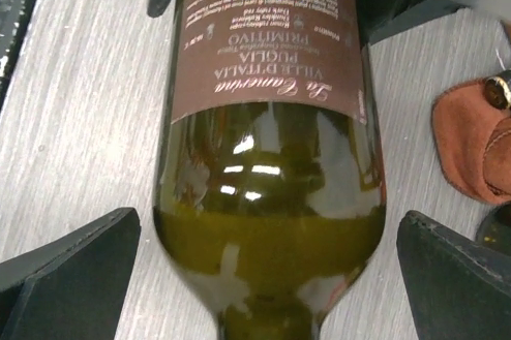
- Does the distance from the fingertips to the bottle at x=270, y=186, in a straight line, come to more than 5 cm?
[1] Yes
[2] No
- 2
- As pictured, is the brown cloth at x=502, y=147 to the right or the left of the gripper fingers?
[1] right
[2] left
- 1
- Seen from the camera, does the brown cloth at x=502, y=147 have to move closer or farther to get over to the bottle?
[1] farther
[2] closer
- 2
